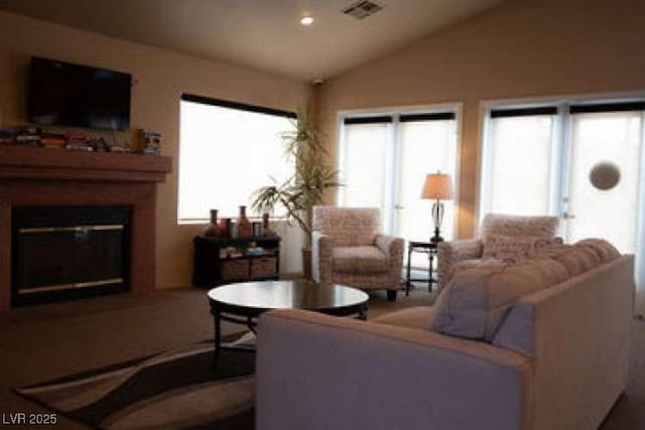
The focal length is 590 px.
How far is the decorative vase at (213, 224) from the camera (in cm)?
612.1
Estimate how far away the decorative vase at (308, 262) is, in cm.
641.0
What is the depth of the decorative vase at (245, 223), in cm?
629.3
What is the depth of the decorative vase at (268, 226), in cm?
660.9
